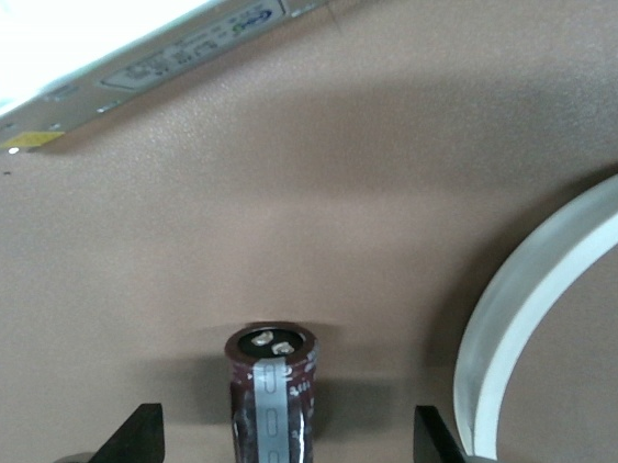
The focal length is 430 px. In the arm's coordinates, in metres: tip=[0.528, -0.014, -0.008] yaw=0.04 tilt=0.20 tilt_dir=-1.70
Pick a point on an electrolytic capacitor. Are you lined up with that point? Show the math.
Electrolytic capacitor: at (273, 461)
Spot straight below the gripper: (288, 428)
Gap right in the picture ~ -0.002 m
Gap up in the picture ~ 0.008 m (as if seen from straight overhead; perspective puts the point's pixel below the landing spot)
Picture right, in the arm's axes = (cos(yaw), sin(yaw)) = (cos(0.04), sin(0.04)) = (0.999, 0.040)
Picture up, in the arm's axes = (-sin(yaw), cos(yaw)) = (-0.040, 0.999)
Move = gap right * picture right + gap up * picture up = -0.002 * (0.999, 0.040) + 0.008 * (-0.040, 0.999) = (-0.002, 0.008) m
Target = tip + move = (0.528, -0.014) + (-0.002, 0.008) = (0.526, -0.006) m
Length of the move = sqrt((-0.002)**2 + 0.008**2) = 0.008 m
Lined up (within 0.02 m)? 0.008 < 0.02, so yes
